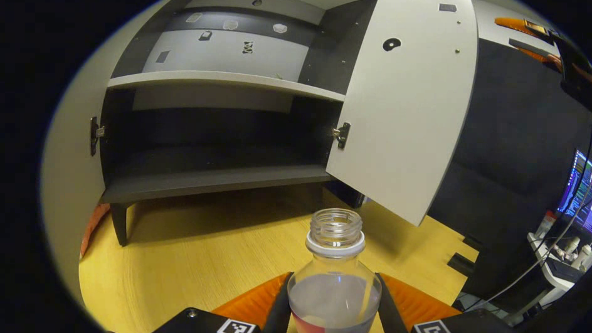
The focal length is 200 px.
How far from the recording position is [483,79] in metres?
0.62

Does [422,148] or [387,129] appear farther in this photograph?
[387,129]

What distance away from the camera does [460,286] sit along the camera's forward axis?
0.739ft

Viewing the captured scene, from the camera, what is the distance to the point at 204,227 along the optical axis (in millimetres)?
342

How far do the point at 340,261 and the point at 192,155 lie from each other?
1.353 feet

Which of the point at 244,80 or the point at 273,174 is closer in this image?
the point at 244,80

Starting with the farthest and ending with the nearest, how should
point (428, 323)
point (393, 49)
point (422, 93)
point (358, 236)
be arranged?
point (393, 49) → point (422, 93) → point (358, 236) → point (428, 323)

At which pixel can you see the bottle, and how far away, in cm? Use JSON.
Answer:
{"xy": [334, 304], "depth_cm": 8.4}

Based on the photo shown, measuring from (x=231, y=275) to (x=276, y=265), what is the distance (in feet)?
0.25

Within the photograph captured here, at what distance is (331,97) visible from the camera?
1.193 feet

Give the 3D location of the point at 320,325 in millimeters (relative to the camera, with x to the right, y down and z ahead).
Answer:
(9, 102, 79)

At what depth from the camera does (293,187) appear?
562 mm

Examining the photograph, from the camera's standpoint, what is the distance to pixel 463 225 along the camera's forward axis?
0.72 meters

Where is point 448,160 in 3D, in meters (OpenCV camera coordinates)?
(0.199, -0.016, 0.209)

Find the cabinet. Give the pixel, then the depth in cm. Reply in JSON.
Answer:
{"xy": [217, 125], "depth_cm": 51.6}

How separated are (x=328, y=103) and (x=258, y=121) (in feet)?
0.73

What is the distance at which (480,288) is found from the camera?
1.876 ft

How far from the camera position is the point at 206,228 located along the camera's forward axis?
34.0cm

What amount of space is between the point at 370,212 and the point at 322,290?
0.44 m
